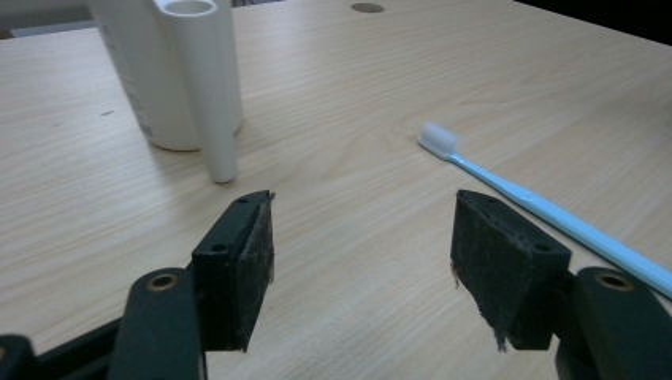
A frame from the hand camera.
Relative to the camera, the point at <140, 307> sits at a depth of 58 millimetres.
Relative to the camera, the mug at <149, 72> sits at a depth of 186 millimetres.
Relative to the camera, the toothbrush at <538, 208> sits at a depth of 200 millimetres.
Relative to the camera, the point at <351, 357> sits at a depth of 137 millimetres.
Relative to the camera, the point at <406, 252> sits at a depth of 178 millimetres.
Relative to the camera, the point at <251, 138> sits at a depth of 245 millimetres.
